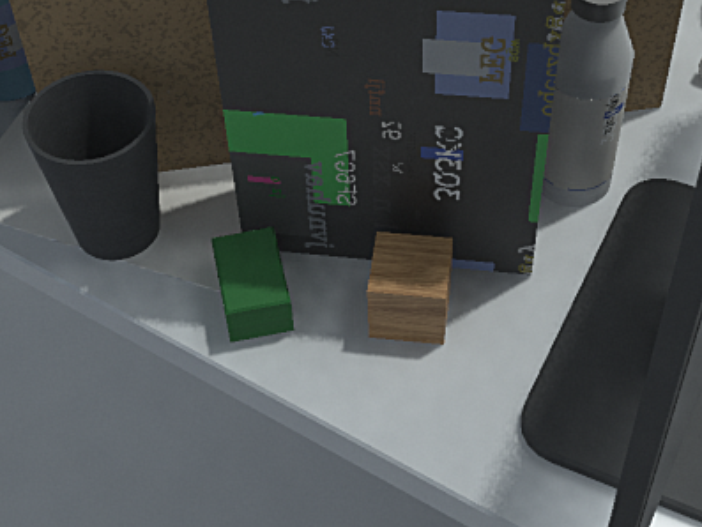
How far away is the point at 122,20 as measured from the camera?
0.745m

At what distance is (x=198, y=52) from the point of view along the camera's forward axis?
773 mm

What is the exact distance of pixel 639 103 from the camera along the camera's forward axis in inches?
33.99

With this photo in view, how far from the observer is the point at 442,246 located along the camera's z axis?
744 mm

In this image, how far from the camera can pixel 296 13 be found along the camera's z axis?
64.8cm

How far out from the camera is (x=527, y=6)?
0.624m

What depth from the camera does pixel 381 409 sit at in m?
0.729
